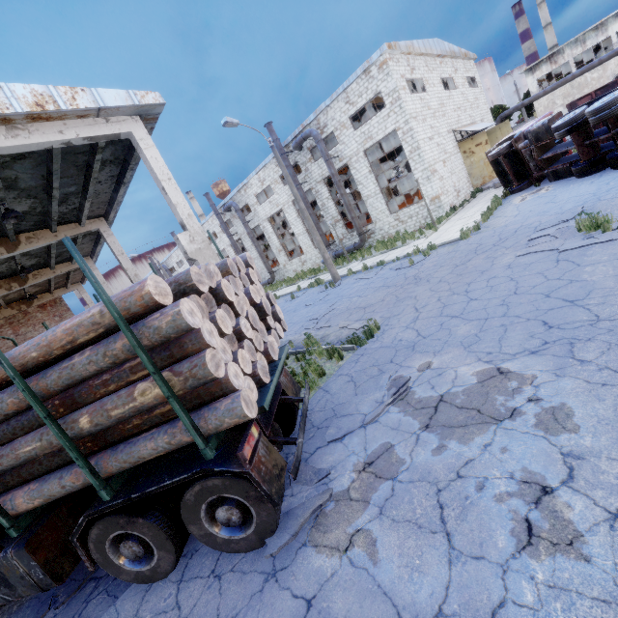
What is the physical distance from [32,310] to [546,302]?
28.8 meters

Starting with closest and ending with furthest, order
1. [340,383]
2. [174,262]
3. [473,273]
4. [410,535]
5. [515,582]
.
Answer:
[515,582], [410,535], [340,383], [473,273], [174,262]

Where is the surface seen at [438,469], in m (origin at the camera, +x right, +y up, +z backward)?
(1.63, -2.01, -3.87)

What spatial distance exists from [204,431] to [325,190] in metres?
26.3

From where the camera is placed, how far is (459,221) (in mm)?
18219

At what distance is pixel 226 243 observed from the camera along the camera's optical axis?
40.5m

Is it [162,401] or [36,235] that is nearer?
[162,401]

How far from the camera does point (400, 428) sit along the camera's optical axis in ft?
15.9

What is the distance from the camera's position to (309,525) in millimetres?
4016

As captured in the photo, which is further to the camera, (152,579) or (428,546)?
(152,579)

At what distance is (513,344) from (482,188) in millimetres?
24375

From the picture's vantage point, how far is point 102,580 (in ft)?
16.1

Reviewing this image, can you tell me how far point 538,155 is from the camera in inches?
622

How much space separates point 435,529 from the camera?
325 cm

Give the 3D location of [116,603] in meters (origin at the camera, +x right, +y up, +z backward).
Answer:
(-2.72, -4.15, -4.36)

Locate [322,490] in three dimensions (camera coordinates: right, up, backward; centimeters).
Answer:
(19, -262, -446)

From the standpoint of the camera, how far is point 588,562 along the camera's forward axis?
2473 mm

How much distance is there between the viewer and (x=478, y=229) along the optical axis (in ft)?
46.0

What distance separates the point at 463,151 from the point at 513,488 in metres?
28.0

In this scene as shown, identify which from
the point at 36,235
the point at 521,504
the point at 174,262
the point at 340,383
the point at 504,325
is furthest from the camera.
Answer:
the point at 174,262

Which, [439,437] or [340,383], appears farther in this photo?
[340,383]

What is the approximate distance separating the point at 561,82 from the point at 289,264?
31.7m

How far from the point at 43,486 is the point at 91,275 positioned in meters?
2.89
